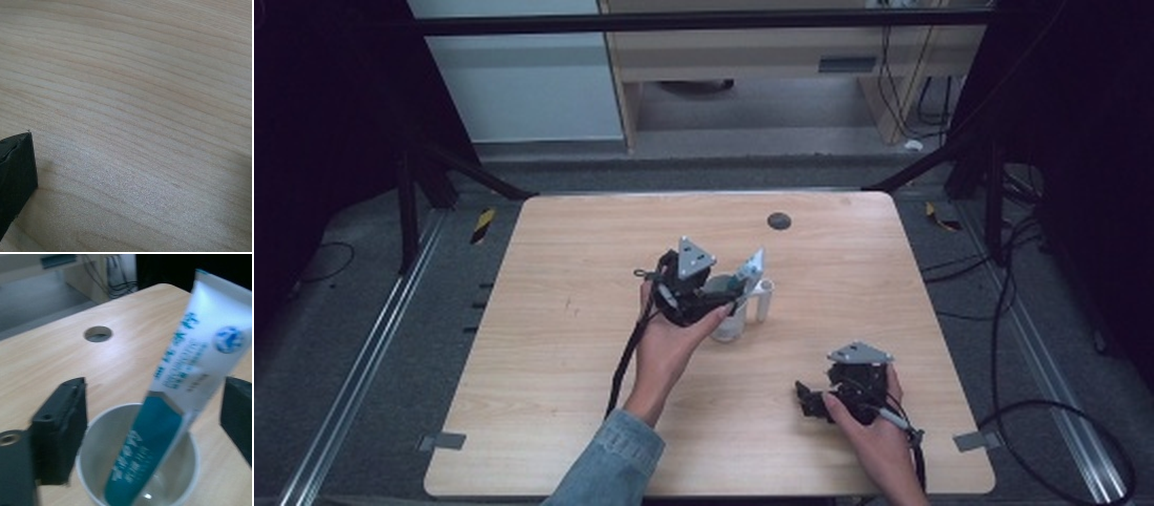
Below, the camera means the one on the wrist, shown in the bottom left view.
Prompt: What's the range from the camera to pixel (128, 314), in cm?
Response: 45 cm

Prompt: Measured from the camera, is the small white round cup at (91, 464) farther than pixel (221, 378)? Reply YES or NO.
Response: YES

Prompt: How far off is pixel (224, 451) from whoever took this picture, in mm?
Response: 245 mm

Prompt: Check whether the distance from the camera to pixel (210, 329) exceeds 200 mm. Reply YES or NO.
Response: NO

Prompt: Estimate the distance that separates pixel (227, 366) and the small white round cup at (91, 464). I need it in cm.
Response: 12 cm

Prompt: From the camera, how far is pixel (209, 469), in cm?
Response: 23 cm

